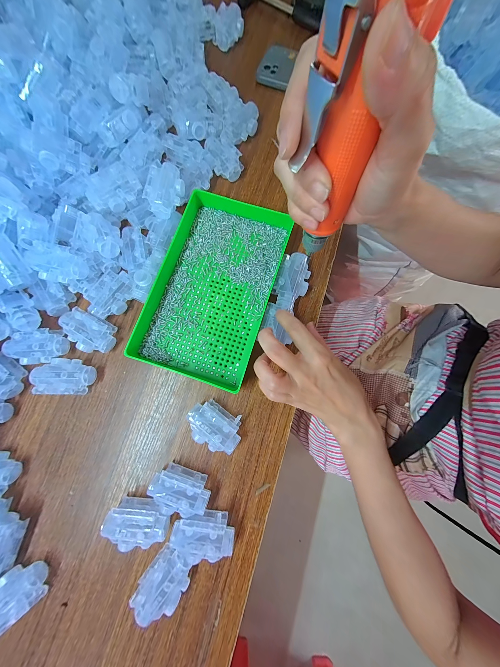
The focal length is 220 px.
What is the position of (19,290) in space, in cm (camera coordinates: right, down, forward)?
(-30.4, -5.7, 28.9)

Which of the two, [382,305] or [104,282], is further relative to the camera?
[382,305]

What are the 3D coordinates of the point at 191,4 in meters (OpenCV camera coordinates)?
(-0.100, -0.567, 0.378)

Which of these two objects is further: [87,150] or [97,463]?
[87,150]

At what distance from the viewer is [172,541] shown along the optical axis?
0.799 feet

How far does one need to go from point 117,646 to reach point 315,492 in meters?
0.796

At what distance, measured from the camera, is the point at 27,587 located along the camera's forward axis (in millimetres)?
236

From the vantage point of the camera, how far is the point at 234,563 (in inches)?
10.13

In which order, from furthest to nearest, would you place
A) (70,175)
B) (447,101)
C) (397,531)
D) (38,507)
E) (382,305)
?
(382,305) > (70,175) > (38,507) > (447,101) > (397,531)

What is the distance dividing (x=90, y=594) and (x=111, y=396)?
22.0 centimetres

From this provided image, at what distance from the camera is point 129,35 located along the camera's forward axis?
0.349m

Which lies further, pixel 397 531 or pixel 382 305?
pixel 382 305

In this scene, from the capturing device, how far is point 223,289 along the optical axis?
1.009ft

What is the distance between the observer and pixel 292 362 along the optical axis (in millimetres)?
212

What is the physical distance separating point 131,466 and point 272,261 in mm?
327

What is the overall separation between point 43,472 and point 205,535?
21.9 cm

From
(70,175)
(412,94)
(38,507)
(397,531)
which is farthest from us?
(70,175)

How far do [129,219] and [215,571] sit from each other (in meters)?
0.465

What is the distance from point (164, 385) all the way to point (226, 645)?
0.972ft

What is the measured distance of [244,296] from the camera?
12.00 inches

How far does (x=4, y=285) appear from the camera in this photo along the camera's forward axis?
273 mm

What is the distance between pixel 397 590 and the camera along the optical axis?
219 millimetres

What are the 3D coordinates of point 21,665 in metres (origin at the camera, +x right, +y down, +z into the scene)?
(-0.247, 0.360, 0.238)
